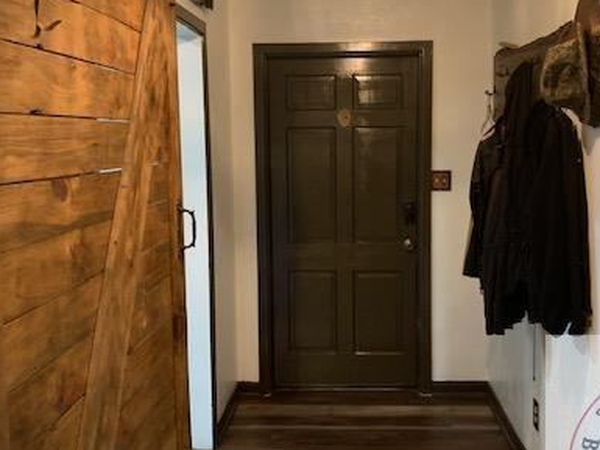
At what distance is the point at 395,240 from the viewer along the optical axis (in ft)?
12.6

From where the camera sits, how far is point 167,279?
212 cm

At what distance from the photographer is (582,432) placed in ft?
7.42

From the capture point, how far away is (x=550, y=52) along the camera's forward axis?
2125mm

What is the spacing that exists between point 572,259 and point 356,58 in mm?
1899

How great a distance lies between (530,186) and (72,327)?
5.12 ft

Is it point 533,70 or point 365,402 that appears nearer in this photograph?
point 533,70

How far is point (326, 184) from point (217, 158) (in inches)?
27.0

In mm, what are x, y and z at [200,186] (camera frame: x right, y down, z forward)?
(-457, -180, 3158)

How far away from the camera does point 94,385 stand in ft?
5.30

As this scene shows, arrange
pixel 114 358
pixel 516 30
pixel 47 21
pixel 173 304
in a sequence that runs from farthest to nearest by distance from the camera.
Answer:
pixel 516 30, pixel 173 304, pixel 114 358, pixel 47 21

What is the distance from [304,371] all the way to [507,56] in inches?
81.9

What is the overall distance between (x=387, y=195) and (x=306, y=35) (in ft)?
3.25

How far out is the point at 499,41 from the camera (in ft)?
11.3

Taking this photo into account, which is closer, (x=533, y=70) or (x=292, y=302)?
(x=533, y=70)

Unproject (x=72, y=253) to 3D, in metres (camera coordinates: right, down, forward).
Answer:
(-0.49, 0.06, 1.50)

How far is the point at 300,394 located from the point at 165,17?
8.21 feet

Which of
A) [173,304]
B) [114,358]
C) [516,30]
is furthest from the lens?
[516,30]

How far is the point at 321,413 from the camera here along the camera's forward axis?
12.1 ft

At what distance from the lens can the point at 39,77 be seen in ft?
4.42

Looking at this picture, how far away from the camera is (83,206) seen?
1.55 m

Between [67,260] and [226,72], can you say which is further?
[226,72]

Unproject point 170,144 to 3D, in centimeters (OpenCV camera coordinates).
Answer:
(-40, -25, 213)
